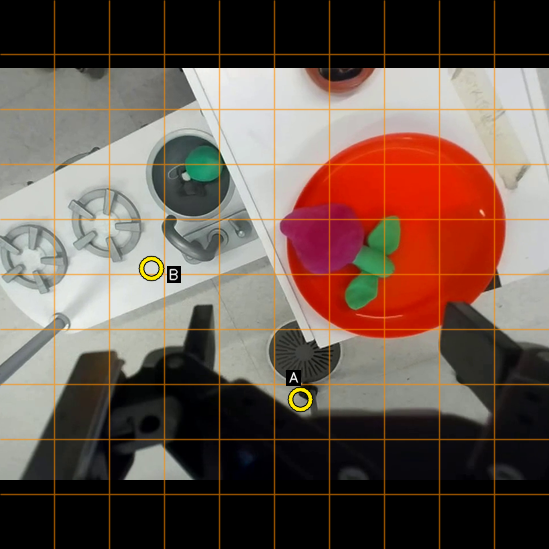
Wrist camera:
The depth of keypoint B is 81 cm.
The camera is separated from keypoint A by 141 cm.
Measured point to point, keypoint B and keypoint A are 81 cm apart.
